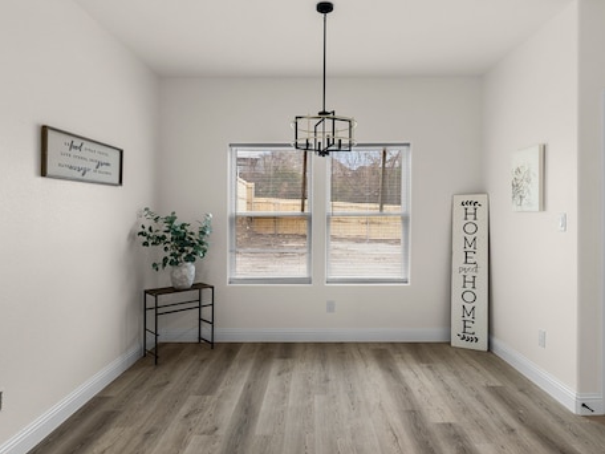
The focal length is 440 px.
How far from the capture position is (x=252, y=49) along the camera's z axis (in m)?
3.79

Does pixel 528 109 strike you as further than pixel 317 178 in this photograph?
No

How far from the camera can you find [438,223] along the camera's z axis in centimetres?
464

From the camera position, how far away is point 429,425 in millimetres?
2892

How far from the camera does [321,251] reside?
4.69 metres

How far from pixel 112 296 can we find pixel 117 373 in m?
0.67

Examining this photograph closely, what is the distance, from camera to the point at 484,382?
360cm

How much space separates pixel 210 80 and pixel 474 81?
9.23ft

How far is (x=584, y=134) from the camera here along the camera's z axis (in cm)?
298

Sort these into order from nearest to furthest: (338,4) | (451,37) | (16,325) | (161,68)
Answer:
1. (16,325)
2. (338,4)
3. (451,37)
4. (161,68)

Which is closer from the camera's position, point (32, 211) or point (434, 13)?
point (32, 211)

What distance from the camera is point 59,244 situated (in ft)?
9.31

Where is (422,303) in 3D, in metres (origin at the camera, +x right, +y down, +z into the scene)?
(1.28, 0.80, 4.67)

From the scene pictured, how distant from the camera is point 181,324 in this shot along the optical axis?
15.3 feet

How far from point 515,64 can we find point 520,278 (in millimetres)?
1900

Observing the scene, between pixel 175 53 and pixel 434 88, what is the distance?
8.67 feet

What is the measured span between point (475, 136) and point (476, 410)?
9.12 ft

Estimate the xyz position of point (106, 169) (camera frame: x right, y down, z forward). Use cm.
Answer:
(-154, -46, 343)

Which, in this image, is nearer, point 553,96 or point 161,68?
point 553,96

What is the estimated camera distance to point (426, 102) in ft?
15.0

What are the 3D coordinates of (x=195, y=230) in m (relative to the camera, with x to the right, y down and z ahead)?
(-1.13, 0.03, 4.63)

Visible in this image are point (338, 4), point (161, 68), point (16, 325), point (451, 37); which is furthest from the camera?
point (161, 68)

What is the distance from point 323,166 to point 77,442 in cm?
318
